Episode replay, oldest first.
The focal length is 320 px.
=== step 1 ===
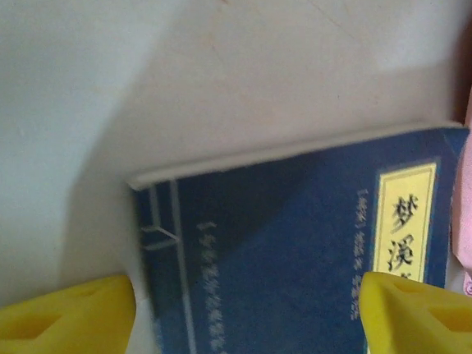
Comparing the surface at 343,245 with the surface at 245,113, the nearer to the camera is the surface at 245,113.
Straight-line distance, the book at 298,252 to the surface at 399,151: 5.6 cm.
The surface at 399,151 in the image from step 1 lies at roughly 12.1 cm from the camera.
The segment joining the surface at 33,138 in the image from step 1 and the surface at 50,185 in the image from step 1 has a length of 1.2 cm.
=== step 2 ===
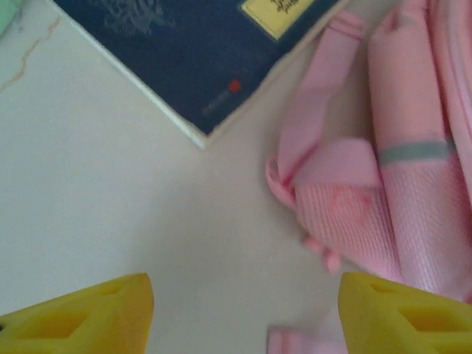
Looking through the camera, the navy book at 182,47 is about 19.0 cm away.
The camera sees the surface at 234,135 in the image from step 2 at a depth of 20.7 cm.
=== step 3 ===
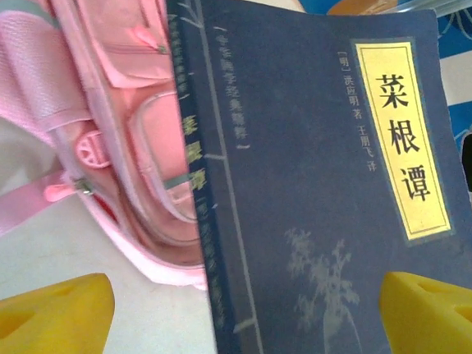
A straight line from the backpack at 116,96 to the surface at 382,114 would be 24.2 cm long.
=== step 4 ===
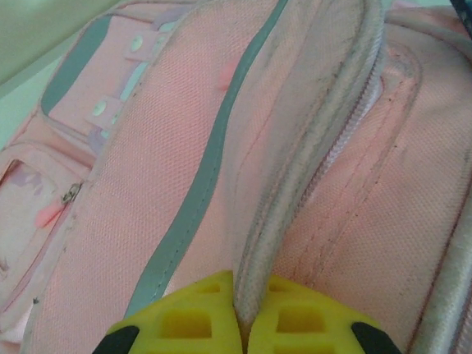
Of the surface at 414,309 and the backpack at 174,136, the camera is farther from the backpack at 174,136.
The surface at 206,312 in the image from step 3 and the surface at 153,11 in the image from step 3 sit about 39.0 cm from each other.
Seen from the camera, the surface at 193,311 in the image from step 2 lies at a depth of 19.7 cm.
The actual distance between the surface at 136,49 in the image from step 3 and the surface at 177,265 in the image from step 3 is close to 23.0 cm.
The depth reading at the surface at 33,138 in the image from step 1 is 7.5 cm.
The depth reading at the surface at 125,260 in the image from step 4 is 13.2 cm.
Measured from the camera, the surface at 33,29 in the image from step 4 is 37.4 cm away.
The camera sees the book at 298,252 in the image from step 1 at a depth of 11.0 cm.
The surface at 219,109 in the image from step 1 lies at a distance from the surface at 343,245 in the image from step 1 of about 6.8 cm.
